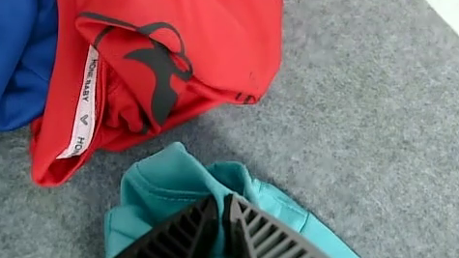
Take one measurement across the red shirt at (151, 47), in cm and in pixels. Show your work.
Physical size ≈ 12.2 cm
Endpoints: (57, 47), (280, 47)
Size in the image = 280 - 57 = 223 px
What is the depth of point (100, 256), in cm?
23.1
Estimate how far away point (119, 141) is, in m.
0.246
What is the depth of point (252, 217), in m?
0.121
